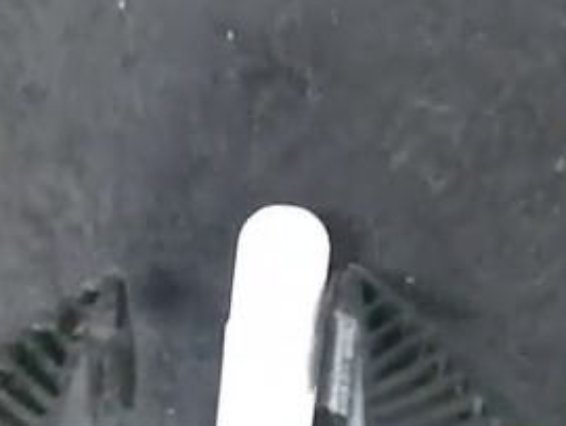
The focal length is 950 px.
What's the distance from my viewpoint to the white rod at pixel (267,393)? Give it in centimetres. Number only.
12.2
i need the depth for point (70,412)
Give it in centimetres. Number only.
10.3
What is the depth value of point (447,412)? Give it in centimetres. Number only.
10.2
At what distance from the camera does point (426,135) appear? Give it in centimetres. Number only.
12.1
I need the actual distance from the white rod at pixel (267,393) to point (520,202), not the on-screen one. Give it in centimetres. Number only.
4.0
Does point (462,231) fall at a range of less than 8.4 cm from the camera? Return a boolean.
False
